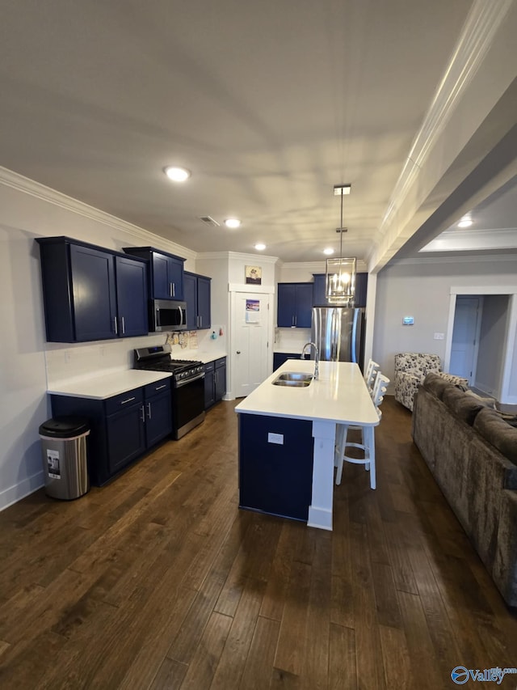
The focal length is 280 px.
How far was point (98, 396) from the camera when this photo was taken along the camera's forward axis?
251cm

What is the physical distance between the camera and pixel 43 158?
209 centimetres

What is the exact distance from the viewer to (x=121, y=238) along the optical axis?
3492 millimetres

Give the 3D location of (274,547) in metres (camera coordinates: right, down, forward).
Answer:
(0.11, 1.39, 1.96)

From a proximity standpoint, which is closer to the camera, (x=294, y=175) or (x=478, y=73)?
(x=478, y=73)

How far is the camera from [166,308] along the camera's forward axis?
3.82 metres

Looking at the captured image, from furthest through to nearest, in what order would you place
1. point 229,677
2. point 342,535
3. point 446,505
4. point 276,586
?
point 446,505 > point 342,535 > point 276,586 > point 229,677

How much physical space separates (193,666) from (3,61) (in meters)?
2.88

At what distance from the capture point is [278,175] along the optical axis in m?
2.32

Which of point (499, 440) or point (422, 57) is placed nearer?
point (422, 57)

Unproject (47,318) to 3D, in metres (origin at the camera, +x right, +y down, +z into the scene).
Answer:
(-1.95, -0.25, 2.62)

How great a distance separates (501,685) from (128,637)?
5.58 ft

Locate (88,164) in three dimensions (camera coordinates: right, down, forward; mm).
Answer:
(-1301, -1378, 2174)

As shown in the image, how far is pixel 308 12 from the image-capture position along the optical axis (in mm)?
1088

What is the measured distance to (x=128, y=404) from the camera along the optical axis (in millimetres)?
2834

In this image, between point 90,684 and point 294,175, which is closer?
point 90,684

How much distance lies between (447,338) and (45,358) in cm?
611

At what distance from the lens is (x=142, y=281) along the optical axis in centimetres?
341

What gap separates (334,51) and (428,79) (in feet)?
1.67

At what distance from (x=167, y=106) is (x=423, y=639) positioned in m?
3.08

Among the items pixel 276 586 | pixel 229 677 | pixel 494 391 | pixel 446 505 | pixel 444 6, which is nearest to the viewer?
pixel 444 6

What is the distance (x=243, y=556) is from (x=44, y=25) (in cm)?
288

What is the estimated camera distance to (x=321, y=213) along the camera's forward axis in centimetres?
318
